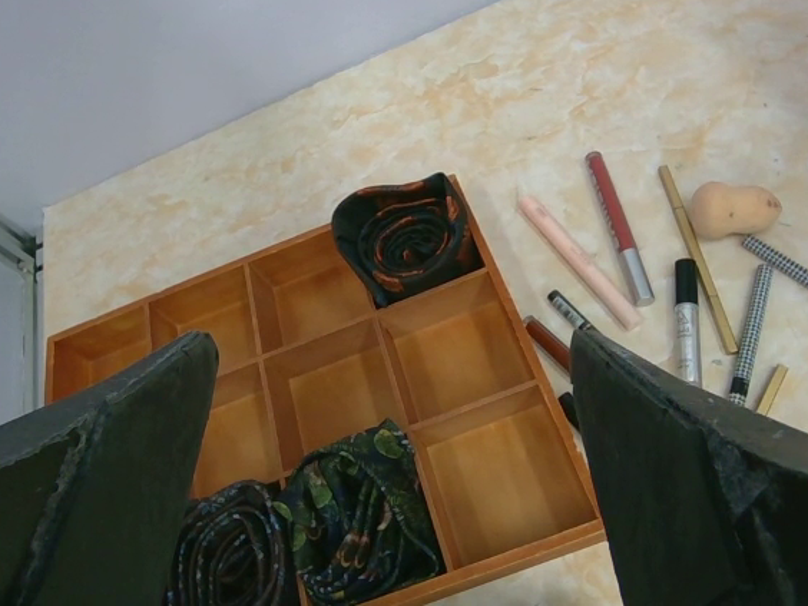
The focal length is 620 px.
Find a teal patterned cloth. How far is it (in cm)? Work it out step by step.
Pixel: (351, 502)
Edges: (288, 541), (422, 494)
Span in pixels = sqrt((422 - 288)**2 + (541 - 494)**2) = 142 px
Physical span ~ 7.9 cm
Distance = focal length * physical span / span in pixels = 620 * 7.9 / 142 = 34.5 cm
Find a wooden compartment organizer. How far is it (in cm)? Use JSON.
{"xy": [335, 363], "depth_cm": 45.6}
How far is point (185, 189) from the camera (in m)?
0.600
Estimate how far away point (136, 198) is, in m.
0.612
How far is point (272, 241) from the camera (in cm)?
53.9
